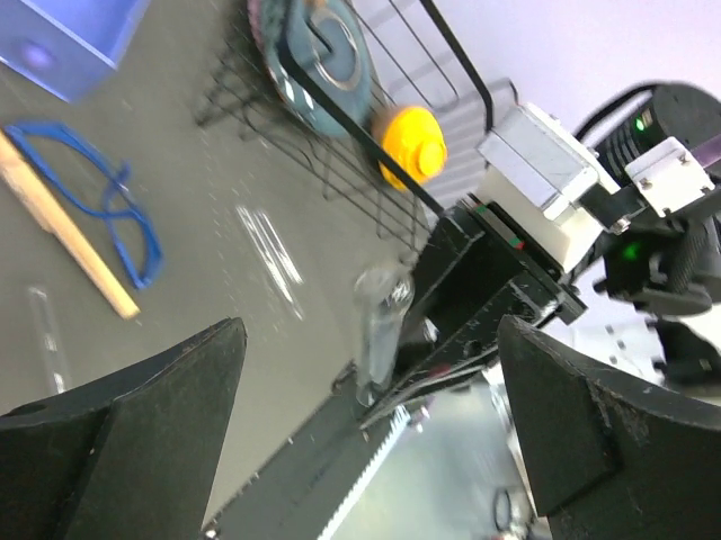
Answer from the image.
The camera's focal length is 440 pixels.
Could you estimate how much farther pixel (x=343, y=260) is from the camera than pixel (x=115, y=78)?
(1) 2 inches
(2) 5 inches
(3) 16 inches
(4) 9 inches
(4) 9 inches

Could you estimate how much farther pixel (x=312, y=207) is from the camera than pixel (x=104, y=317)?
(1) 15 inches
(2) 9 inches
(3) 26 inches
(4) 5 inches
(2) 9 inches

Could you estimate how much farther pixel (x=88, y=27) is from the camera than pixel (x=554, y=378)?
(1) 8 inches
(2) 15 inches
(3) 11 inches
(3) 11 inches

